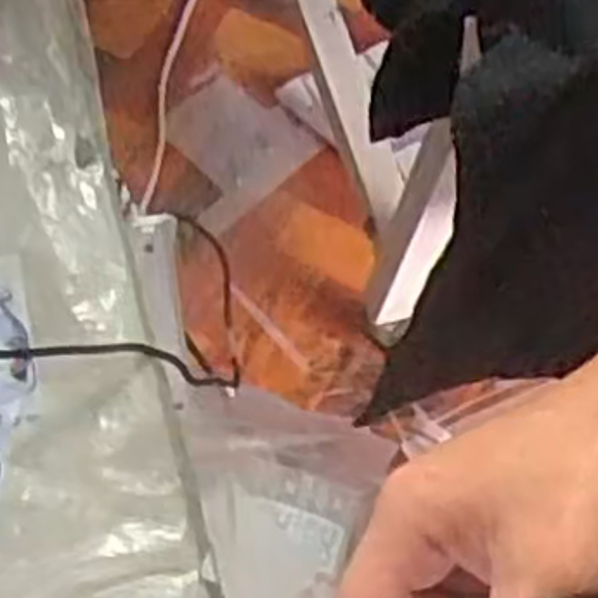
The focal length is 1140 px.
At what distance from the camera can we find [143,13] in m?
1.538

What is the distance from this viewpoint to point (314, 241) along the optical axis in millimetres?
1421

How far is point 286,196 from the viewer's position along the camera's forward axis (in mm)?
1441

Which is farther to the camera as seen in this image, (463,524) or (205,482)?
(205,482)

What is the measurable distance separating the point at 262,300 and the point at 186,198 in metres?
0.170

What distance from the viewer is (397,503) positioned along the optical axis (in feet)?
1.109

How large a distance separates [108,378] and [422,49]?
8.14 inches

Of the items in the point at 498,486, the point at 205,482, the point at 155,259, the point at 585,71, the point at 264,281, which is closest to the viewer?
the point at 498,486

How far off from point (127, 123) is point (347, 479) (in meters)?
0.759

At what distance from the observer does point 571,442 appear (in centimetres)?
32.0

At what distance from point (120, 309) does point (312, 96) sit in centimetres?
99.4

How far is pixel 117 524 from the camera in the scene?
0.467m

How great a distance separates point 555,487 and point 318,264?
1.102 m

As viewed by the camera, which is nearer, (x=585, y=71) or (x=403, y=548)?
(x=403, y=548)

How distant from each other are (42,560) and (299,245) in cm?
97.6

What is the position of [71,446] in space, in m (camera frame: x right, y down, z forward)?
(-0.098, 0.064, 0.482)

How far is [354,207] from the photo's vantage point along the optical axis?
1451 millimetres

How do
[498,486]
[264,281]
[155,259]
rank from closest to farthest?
[498,486] < [155,259] < [264,281]

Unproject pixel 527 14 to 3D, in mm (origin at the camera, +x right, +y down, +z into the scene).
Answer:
(93, -116, 485)

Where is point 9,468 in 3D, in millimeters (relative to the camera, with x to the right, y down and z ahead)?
(-125, 73, 480)

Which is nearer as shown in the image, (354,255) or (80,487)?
(80,487)

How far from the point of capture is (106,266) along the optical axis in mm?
520

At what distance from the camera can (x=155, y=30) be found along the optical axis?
152.6cm
